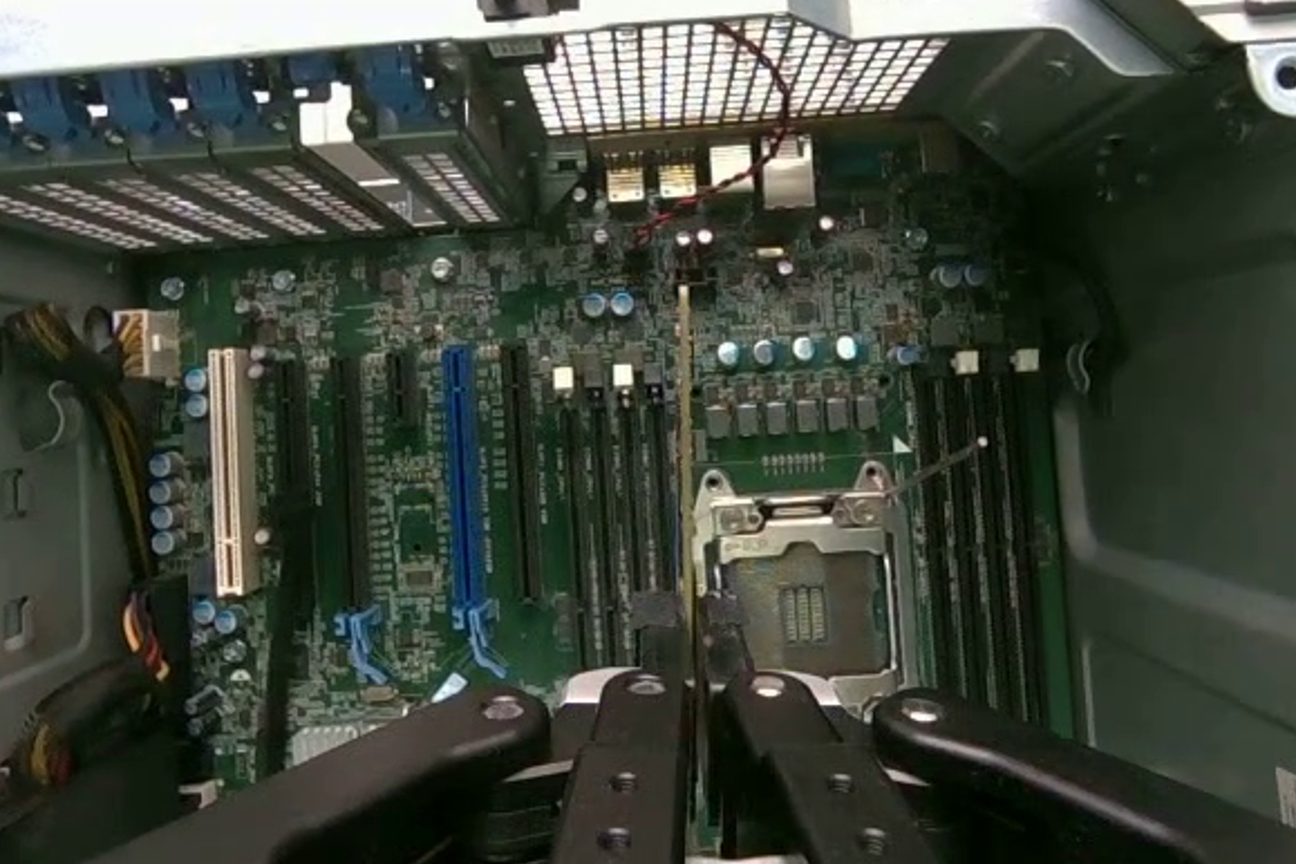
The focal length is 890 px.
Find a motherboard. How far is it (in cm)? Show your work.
Pixel: (424, 480)
Opposite edges: (155, 487), (1046, 427)
Size in pixels = √((1046 - 155)² + (487 - 427)²) = 893 px
Physical size ≈ 32.0 cm
Distance = focal length · physical size / size in pixels = 890 · 32.0 / 893 = 31.9 cm
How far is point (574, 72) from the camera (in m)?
0.23
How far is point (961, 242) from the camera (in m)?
0.32
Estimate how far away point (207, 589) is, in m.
0.32
